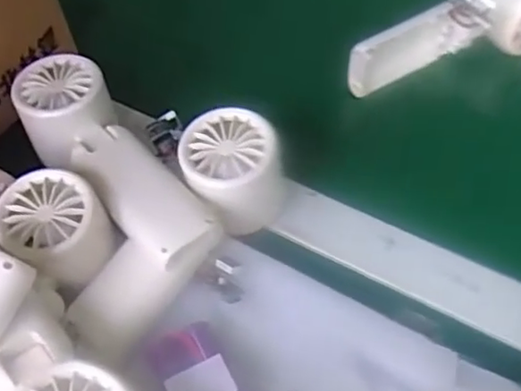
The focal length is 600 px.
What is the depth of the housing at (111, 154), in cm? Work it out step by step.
Edges: (29, 64), (177, 253)
Physical span ≈ 13.9 cm
Apparent span = √((177 − 29)² + (253 − 64)²) = 240 px
Depth = focal length × physical span / apparent span = 600 × 13.9 / 240 = 34.8 cm
